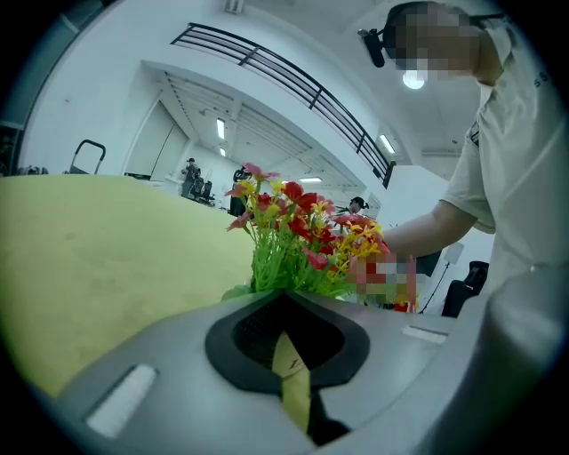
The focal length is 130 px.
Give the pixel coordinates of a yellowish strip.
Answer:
(291, 379)

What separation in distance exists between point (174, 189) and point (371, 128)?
6.217 m

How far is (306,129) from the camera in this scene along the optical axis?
2044 mm

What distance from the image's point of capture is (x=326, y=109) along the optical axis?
2.233m

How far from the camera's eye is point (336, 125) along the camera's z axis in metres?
2.426

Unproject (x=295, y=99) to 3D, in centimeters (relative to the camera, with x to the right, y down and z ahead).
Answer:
(20.1, -213.0, 179.6)

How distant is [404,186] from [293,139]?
323.0 cm

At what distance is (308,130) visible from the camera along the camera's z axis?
2057 mm

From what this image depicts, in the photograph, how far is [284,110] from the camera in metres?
1.819

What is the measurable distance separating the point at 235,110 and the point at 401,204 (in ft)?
14.948

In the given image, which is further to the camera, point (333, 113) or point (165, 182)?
point (165, 182)

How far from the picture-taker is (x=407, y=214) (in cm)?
264.1

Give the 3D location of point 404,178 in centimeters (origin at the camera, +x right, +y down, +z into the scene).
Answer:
(343.1, -133.1, 296.6)

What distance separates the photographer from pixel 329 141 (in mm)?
2251

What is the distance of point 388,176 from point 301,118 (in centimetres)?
328.7

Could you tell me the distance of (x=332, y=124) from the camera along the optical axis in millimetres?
2397
